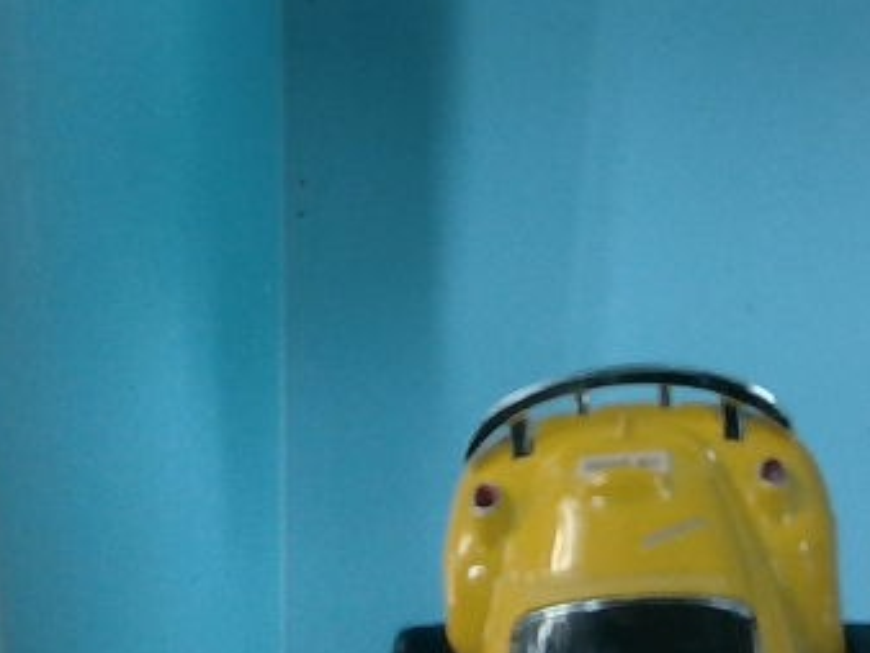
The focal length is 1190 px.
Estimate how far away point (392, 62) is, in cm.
24.0
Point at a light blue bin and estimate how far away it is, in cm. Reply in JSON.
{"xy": [423, 32], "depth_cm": 23.7}
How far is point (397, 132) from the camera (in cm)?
24.5
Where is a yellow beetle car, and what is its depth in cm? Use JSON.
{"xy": [644, 620], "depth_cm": 12.5}
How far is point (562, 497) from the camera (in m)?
0.136
